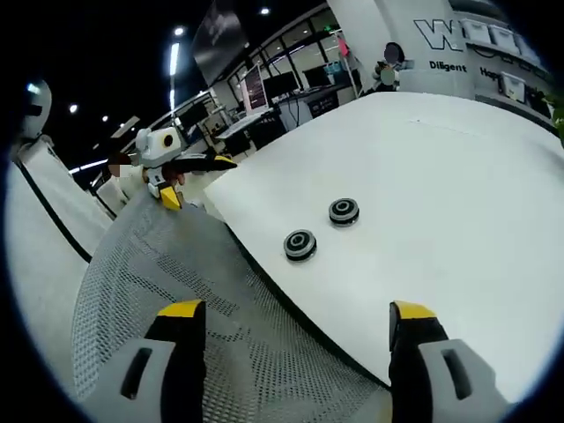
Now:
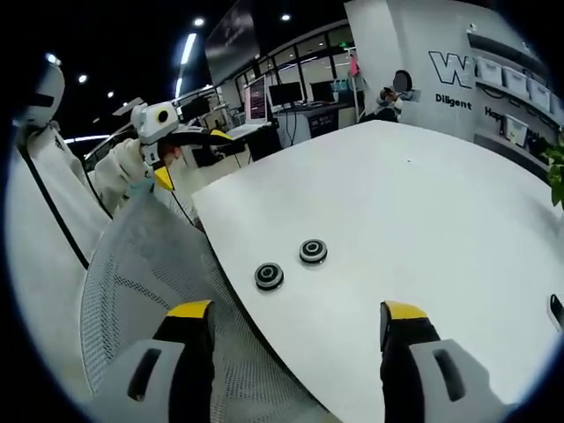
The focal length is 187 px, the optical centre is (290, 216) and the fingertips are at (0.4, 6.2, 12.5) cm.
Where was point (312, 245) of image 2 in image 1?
[342, 204]
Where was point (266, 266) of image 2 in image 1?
[296, 234]
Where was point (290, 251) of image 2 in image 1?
[319, 215]
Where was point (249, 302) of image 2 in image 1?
[280, 277]
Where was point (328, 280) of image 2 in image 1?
[365, 239]
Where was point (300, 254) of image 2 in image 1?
[330, 215]
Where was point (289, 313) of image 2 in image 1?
[328, 281]
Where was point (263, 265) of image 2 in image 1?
[292, 234]
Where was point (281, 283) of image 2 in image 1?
[314, 250]
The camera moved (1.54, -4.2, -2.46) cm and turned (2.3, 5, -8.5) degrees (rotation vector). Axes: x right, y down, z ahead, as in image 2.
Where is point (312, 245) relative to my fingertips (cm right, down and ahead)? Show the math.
Match in image 1: (342, 204)
Lens distortion: small
Without the rotation = (342, 204) rotated by (-2.3, -5, 8.5) degrees = (325, 218)
Parallax in y = 218 - 245 = -27 px
Pixels from centre = 218 - 216 = 2 px
Depth = (focal length * move down - pixels from centre * move ahead) / parallax = (187 * (-4.2) - 2 * (-2.46)) / (-27) = (-785.4 - (-4.92)) / (-27) = -780.48 / (-27) = 28.9 cm
Right of the camera = (x - centre x) * depth / focal length = (312 - 290) * 28.9 / 187 = 3.4 cm
Down from the camera = (y - centre y) * depth / focal length = (245 - 216) * 28.9 / 187 = 4.5 cm
Offset = (right, down, depth) - fingertips = (3.4, 4.5, 28.9) - (0.4, 6.2, 12.5) = (3.0, -1.7, 16.4) cm
Between the fingers? no
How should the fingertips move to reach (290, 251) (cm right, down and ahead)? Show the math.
Match in image 1: (319, 215)
Lens distortion: small
Without the rotation = (319, 215) rotated by (-2.3, -5, 8.5) degrees = (302, 226)
Parallax in y = 226 - 251 = -25 px
Pixels from centre = 226 - 216 = 10 px
Depth = (focal length * move down - pixels from centre * move ahead) / parallax = (187 * (-4.2) - 10 * (-2.46)) / (-25) = (-785.4 - (-24.6)) / (-25) = -760.8 / (-25) = 30.4 cm
Right of the camera = (x - centre x) * depth / focal length = (290 - 290) * 30.4 / 187 = 0.0 cm
Down from the camera = (y - centre y) * depth / focal length = (251 - 216) * 30.4 / 187 = 5.7 cm
Offset = (right, down, depth) - fingertips = (0.0, 5.7, 30.4) - (0.4, 6.2, 12.5) = (-0.4, -0.5, 17.9) cm
Between the fingers? no
